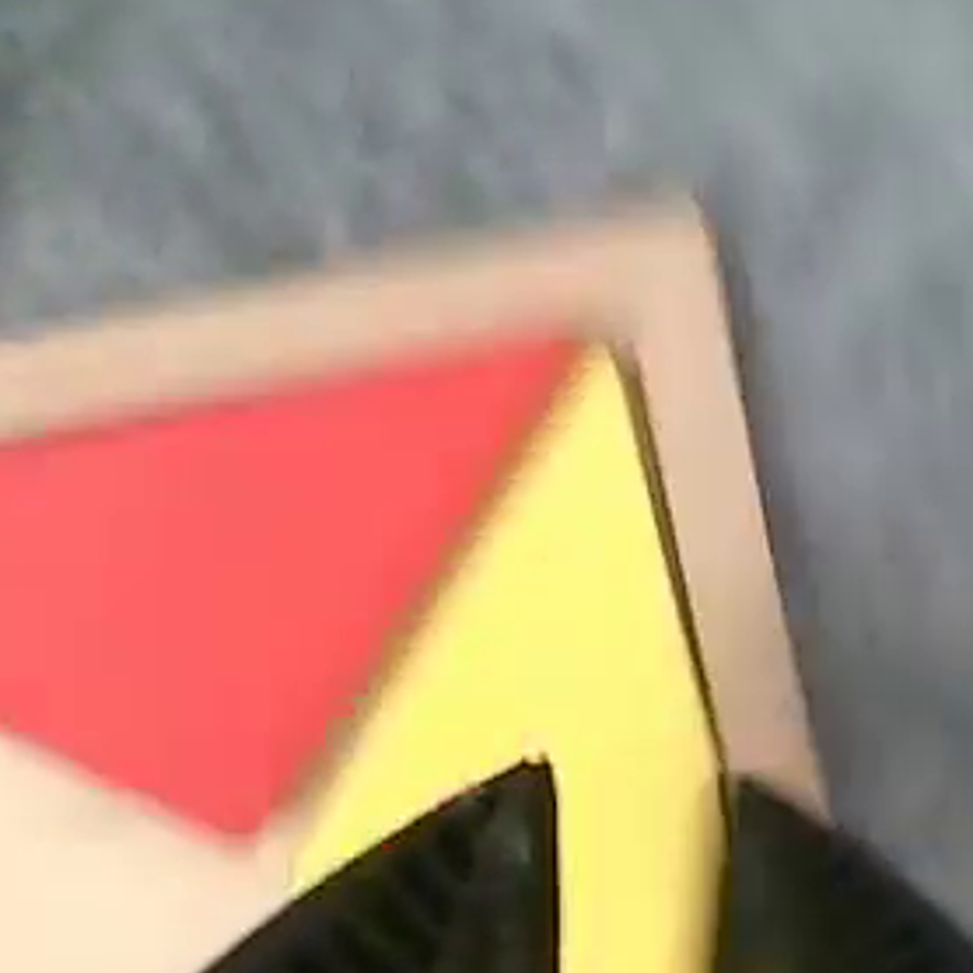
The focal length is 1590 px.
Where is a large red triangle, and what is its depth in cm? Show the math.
Position in the image: (166, 596)
Endpoints: (102, 428), (178, 809)
Size in pixels = √((178 − 102)² + (809 − 428)²) = 389 px
True size ≈ 4.1 cm
Depth = focal length × true size ÷ size in pixels = 1590 × 4.1 ÷ 389 = 16.8 cm
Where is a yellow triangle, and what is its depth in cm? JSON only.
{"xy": [547, 652], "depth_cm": 17.5}
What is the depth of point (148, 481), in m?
0.16
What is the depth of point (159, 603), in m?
0.17
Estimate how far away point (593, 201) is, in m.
0.17
